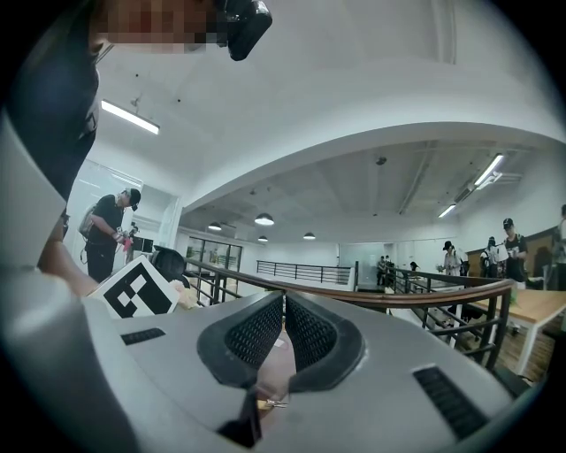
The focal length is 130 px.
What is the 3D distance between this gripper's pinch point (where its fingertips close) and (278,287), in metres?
0.987

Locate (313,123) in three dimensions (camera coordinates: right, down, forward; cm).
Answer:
(31.3, -108.4, 118.4)

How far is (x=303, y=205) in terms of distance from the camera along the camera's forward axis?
5219 millimetres

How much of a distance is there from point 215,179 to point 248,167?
3.168ft

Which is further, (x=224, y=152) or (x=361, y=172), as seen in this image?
(x=361, y=172)

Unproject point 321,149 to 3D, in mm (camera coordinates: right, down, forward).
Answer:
(349, -705, 1111)

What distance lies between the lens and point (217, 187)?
77.54 inches

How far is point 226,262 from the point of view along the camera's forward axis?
277.93 inches

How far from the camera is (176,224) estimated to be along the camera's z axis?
270.8 centimetres

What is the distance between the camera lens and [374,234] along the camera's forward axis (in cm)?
520.0

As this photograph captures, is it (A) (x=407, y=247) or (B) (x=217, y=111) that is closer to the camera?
(B) (x=217, y=111)

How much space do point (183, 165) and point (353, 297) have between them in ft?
13.959

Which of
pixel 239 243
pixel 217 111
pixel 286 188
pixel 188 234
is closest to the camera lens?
pixel 217 111

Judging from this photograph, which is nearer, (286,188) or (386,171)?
(386,171)

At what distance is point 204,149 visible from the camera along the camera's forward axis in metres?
2.896

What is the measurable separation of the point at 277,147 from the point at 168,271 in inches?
60.63

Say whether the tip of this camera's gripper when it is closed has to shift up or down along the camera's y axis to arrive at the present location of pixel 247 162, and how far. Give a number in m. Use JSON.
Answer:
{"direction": "up", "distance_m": 0.912}

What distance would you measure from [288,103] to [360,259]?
7013mm

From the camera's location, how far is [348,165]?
286.7cm

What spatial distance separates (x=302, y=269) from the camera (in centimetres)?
692.5

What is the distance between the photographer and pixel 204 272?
230.66 inches

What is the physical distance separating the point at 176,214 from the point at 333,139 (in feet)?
11.536

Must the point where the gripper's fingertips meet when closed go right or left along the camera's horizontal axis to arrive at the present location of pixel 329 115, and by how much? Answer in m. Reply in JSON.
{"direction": "right", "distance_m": 0.474}

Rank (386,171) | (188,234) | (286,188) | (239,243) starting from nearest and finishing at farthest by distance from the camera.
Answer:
(386,171), (286,188), (188,234), (239,243)

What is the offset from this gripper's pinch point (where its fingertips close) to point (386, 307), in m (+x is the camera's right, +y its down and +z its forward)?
(0.615, 0.428, 0.489)

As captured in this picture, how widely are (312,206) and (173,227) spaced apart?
4644 mm

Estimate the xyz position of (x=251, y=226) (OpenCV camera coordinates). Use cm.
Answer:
(-172.9, 4.8, 702.5)
